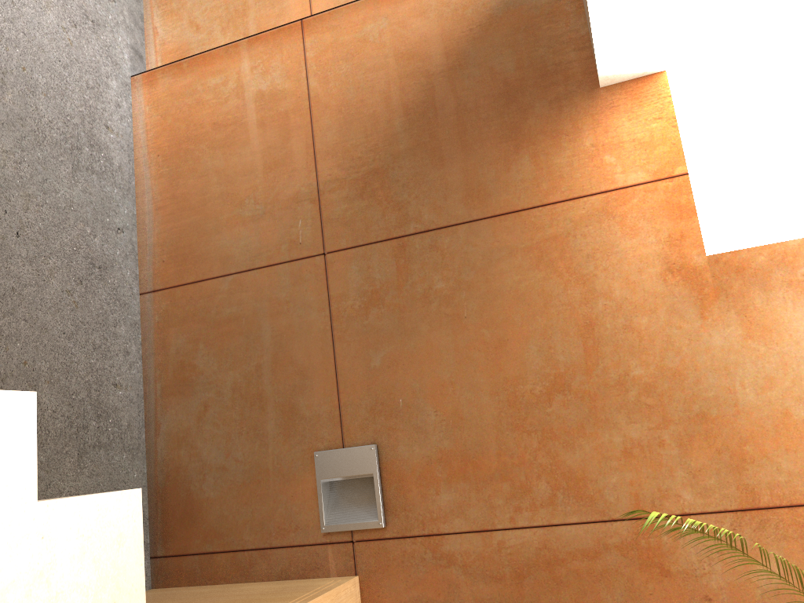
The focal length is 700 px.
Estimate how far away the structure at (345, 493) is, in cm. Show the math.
Edges: (346, 447), (354, 530)
Physical span ≈ 27.5 cm
Span in the image = √((354 − 346)² + (530 − 447)²) = 83 px
Distance = focal length × physical span / span in the image = 700 × 27.5 / 83 = 231.9 cm
